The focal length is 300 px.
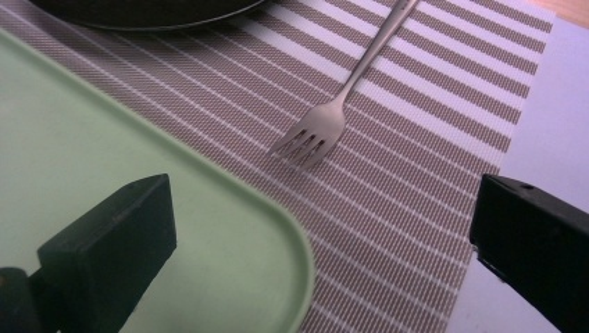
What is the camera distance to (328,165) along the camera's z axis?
158 mm

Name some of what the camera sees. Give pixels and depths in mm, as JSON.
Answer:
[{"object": "striped mat", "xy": [418, 172], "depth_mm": 160}, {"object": "fork", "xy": [331, 114], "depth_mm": 169}]

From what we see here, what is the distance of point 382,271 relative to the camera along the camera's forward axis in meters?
0.138

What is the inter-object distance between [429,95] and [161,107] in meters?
0.156

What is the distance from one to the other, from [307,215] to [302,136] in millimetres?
44

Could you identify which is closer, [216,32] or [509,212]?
[509,212]

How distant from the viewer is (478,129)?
0.568 feet

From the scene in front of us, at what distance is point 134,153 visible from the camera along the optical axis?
0.151 m

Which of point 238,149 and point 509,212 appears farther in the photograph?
point 238,149

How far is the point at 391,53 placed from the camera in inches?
7.58

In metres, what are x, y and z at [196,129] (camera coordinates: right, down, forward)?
(-0.052, -0.020, 0.162)

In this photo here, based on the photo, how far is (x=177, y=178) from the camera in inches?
5.79

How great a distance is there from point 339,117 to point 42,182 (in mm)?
152

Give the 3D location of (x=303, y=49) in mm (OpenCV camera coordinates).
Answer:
(6, -73, 189)

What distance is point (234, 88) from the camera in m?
0.174

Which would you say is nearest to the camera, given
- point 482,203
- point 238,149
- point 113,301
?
point 113,301

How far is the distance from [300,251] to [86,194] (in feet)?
0.343

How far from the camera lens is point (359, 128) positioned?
16.8 centimetres
